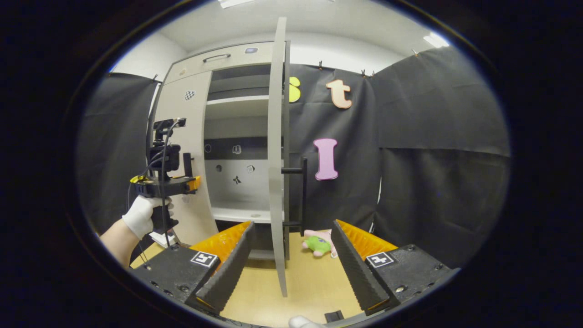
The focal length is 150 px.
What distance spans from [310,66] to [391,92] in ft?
0.907

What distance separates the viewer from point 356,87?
38.7cm

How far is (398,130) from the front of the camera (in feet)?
1.074

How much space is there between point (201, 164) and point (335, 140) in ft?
1.139

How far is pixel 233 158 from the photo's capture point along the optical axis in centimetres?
30.6

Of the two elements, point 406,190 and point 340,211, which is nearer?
point 406,190

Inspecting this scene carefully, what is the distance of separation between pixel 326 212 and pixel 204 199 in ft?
1.194

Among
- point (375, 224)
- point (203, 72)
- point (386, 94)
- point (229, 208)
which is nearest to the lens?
point (203, 72)

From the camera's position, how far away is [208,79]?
0.145m

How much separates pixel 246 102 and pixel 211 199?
27.2 centimetres

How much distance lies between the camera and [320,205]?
0.427 meters

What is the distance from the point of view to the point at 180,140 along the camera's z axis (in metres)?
0.153

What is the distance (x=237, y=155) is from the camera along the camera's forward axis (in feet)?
1.004

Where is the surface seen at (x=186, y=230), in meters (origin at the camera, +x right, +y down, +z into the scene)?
(-0.183, 0.122, 0.178)

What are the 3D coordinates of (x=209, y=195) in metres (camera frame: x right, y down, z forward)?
(-0.204, 0.077, 0.313)

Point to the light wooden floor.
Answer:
(309,287)

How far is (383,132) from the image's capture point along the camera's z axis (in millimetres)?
387

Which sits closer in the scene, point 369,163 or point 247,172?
point 247,172
